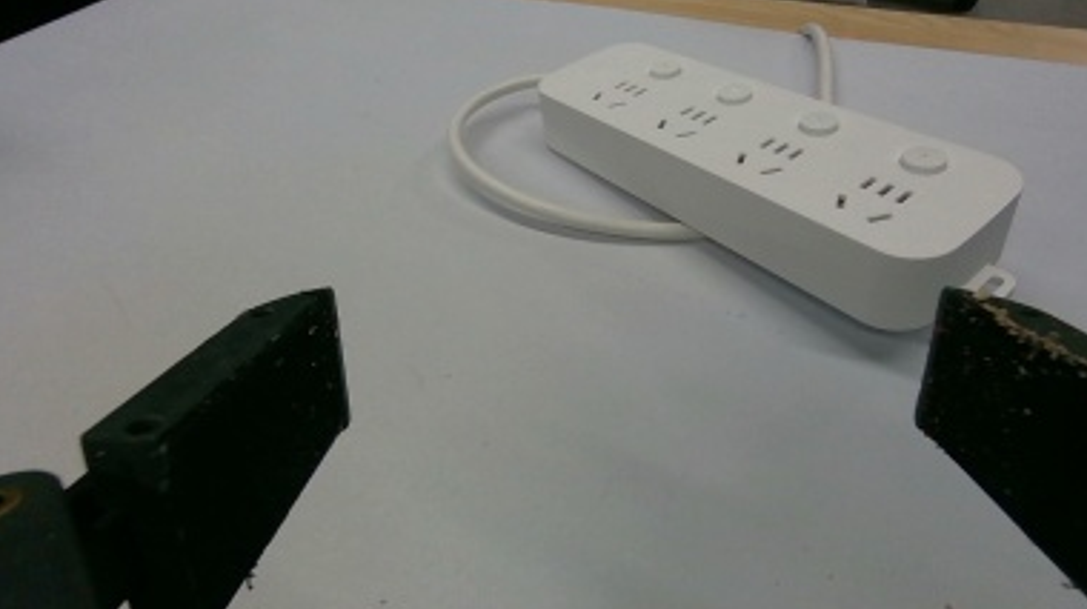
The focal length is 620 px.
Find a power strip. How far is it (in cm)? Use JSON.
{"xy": [856, 204], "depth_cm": 20.1}
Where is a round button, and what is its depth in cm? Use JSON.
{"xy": [925, 161], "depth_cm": 20.9}
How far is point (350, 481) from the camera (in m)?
0.194
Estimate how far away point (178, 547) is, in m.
0.060
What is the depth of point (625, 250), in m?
0.257
